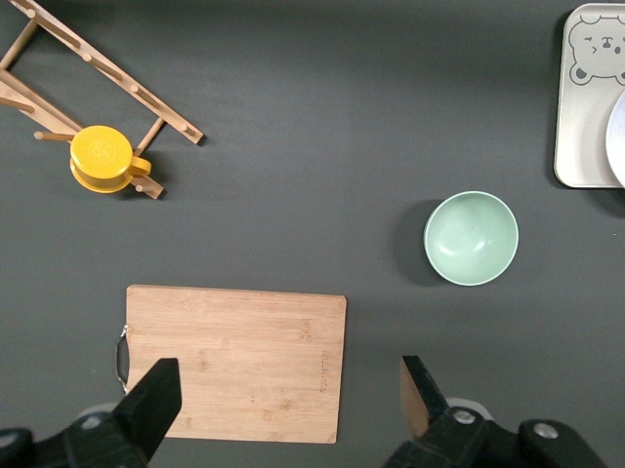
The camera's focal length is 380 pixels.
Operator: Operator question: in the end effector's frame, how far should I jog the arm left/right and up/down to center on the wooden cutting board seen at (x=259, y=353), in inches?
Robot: 3 inches to the left, 6 inches down
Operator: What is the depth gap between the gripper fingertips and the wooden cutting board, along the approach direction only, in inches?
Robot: 16 inches
